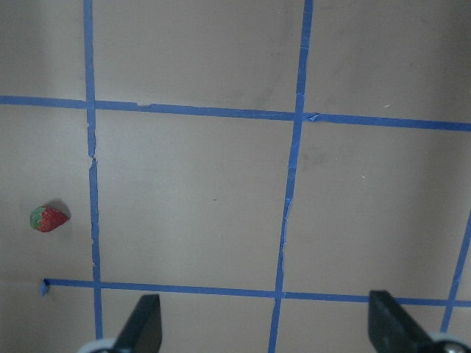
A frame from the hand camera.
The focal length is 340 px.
[request] How far does the TCP still need to travel forward to reach the level of the strawberry?
[reply] Approx. 23.8 cm.
